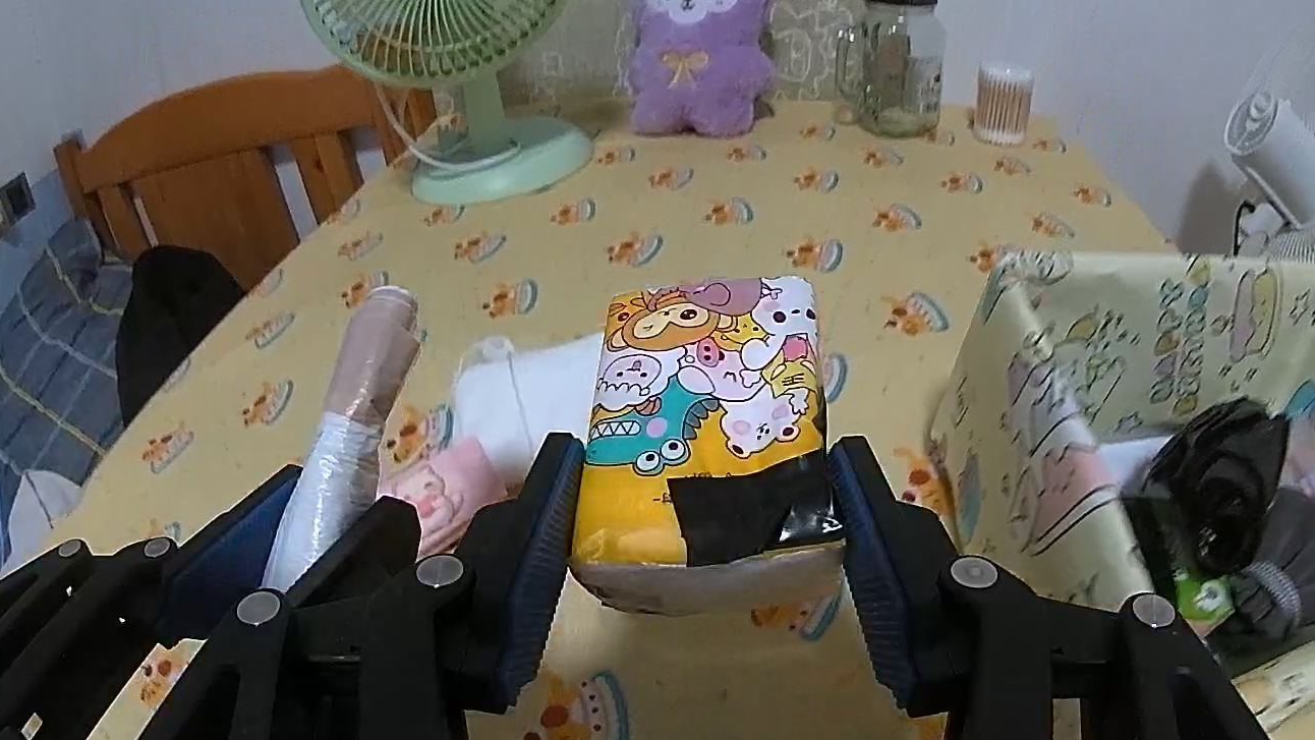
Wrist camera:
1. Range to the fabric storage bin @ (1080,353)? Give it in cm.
19.6 cm
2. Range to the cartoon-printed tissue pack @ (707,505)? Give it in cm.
10.6 cm
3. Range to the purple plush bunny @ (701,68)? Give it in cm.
54.7 cm
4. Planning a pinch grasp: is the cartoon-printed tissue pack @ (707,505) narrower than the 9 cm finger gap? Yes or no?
yes
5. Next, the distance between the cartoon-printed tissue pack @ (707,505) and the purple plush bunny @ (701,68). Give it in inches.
19.8 in
